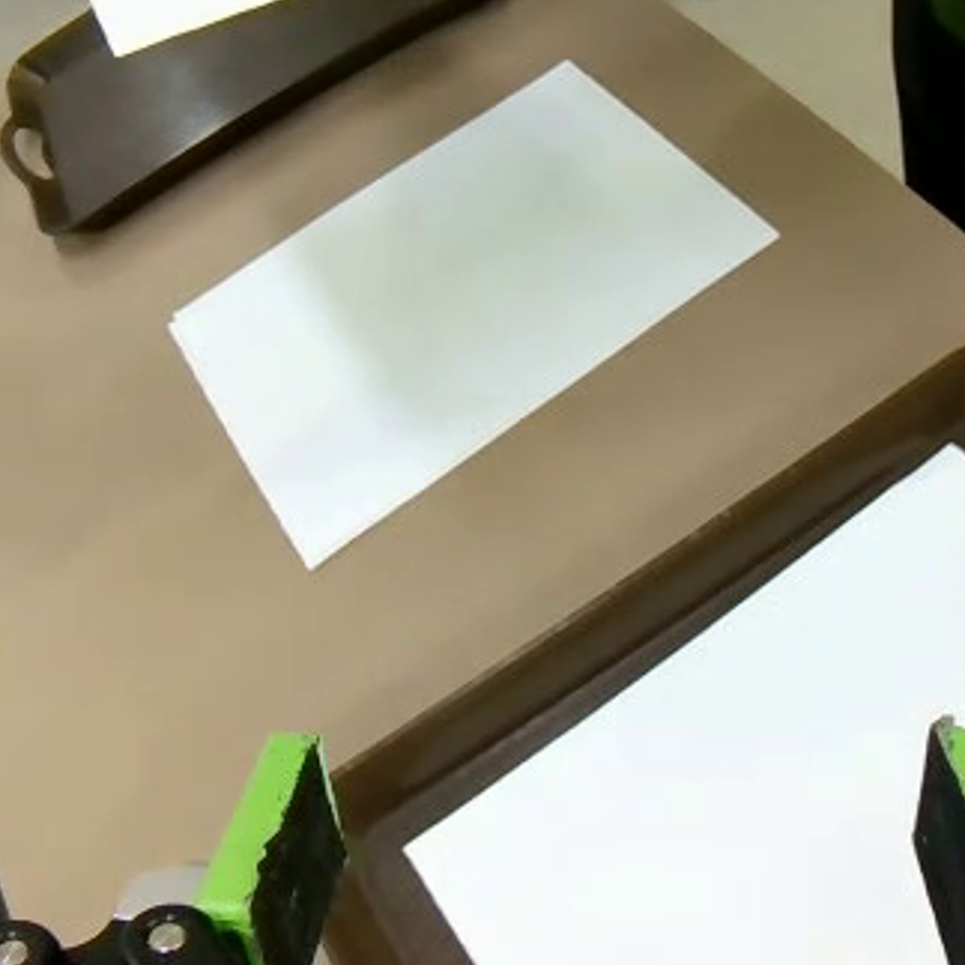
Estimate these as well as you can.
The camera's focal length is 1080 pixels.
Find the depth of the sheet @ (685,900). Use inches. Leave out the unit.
15.3
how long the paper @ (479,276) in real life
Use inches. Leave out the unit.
11.7
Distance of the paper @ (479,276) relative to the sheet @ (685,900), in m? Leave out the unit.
0.346
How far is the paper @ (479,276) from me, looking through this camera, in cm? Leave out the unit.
58.5
